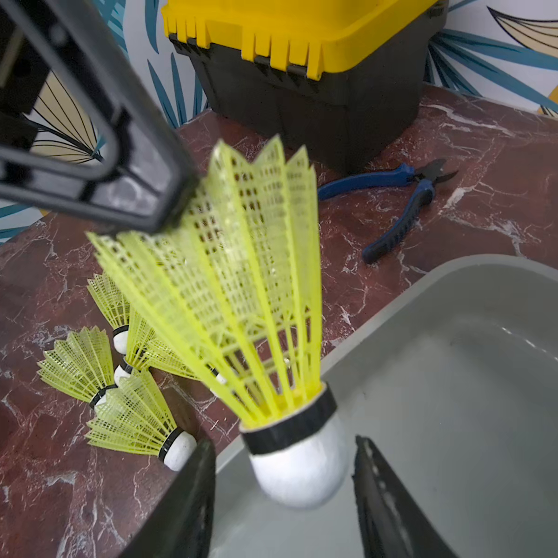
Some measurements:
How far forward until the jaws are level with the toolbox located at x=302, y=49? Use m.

Looks like 0.279 meters.

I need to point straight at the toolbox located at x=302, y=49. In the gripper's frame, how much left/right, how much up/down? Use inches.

Go 0.6 inches to the right and 5.2 inches up.

